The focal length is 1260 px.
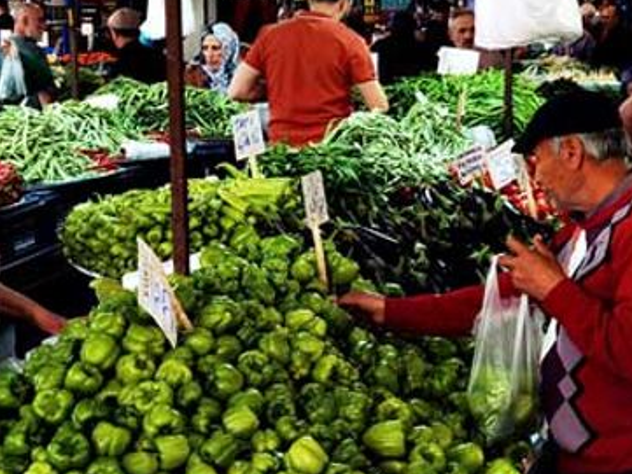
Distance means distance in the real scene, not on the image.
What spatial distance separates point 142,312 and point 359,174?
231 centimetres

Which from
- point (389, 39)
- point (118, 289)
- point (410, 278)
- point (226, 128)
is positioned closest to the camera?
point (118, 289)

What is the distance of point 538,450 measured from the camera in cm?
285

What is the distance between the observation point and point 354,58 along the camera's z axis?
20.6 feet

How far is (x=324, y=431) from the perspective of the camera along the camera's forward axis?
95.9 inches

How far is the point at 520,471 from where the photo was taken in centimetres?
263

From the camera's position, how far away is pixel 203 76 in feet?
32.5

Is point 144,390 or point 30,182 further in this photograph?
point 30,182

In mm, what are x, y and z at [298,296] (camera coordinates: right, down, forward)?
(-43, 147, 3131)

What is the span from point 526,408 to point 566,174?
537mm

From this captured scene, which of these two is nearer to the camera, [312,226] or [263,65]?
[312,226]

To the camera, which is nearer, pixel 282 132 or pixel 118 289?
pixel 118 289

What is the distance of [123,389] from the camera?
2.49 meters

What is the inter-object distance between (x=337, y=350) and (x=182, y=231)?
0.59 m

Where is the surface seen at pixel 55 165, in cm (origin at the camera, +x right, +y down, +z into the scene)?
(-131, -36, 634)

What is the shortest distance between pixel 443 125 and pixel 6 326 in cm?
313

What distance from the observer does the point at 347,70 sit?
632 cm

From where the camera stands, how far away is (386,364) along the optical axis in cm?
287

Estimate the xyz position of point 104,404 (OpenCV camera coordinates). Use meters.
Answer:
(-0.41, 0.33, 2.46)

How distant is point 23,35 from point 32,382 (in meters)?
6.86

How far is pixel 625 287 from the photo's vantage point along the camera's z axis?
2677mm

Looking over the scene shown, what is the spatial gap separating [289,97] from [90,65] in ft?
27.2

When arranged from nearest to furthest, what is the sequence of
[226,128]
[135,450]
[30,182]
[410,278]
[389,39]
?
[135,450], [410,278], [30,182], [226,128], [389,39]
